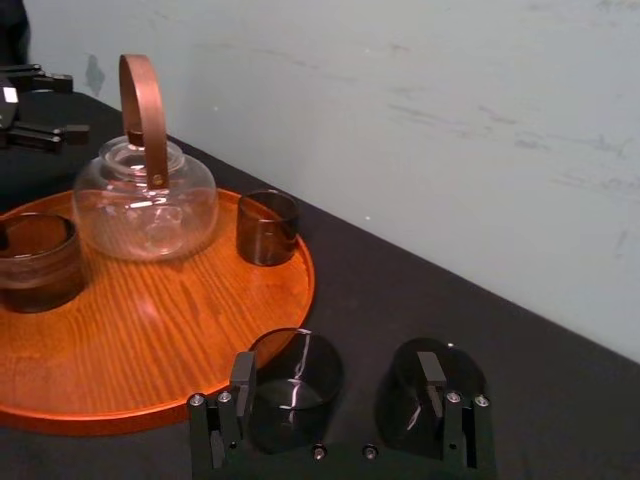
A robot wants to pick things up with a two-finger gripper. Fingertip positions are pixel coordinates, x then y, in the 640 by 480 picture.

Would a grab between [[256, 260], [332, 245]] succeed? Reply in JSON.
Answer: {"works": false, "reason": "slips"}

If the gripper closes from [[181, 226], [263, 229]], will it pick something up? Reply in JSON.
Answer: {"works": false, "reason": "blocked"}

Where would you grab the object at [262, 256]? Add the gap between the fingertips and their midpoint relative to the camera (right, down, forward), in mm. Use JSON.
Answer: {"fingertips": [[227, 225], [306, 232]], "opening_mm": 86, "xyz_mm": [-60, -19, 429]}

